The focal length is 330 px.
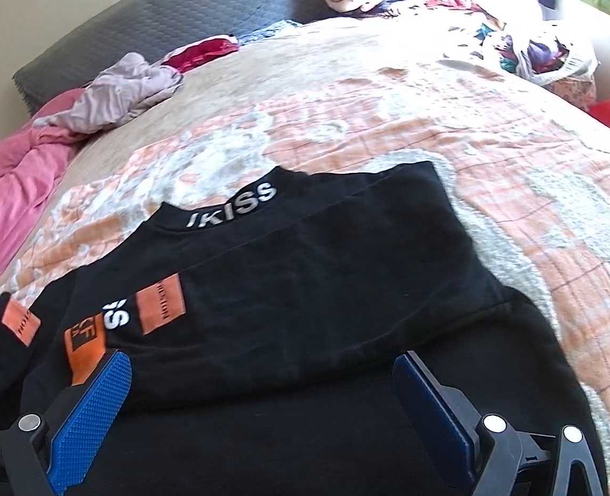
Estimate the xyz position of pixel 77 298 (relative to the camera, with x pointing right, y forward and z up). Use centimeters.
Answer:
(-23.2, 27.1, -5.1)

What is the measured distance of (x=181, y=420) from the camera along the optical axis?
0.548 feet

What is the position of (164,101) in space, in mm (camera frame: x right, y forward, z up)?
(-471, 975, 520)

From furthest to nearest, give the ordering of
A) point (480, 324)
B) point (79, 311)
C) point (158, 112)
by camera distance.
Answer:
point (158, 112) > point (79, 311) > point (480, 324)

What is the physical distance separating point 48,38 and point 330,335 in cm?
257.4

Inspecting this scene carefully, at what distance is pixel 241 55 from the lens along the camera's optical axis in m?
1.159

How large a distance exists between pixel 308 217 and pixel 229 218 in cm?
8.1

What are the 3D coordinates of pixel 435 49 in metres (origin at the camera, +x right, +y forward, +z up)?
(0.327, 0.628, 0.470)

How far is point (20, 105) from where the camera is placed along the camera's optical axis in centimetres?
155.8

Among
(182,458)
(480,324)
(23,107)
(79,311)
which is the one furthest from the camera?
(23,107)

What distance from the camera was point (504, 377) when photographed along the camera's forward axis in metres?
0.143

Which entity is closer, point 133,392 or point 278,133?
point 133,392

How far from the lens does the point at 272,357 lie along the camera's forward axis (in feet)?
0.620

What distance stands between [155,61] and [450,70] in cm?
174.5

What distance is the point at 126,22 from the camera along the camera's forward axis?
139.7cm

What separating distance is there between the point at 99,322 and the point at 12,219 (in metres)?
0.574

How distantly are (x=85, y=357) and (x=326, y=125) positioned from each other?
1.305 feet

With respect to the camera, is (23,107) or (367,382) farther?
(23,107)

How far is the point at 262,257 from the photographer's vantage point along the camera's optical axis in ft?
0.840

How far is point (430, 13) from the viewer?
115.2 centimetres

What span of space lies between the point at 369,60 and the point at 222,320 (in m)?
0.681

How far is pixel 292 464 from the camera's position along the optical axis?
137mm

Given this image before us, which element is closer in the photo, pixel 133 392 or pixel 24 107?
pixel 133 392
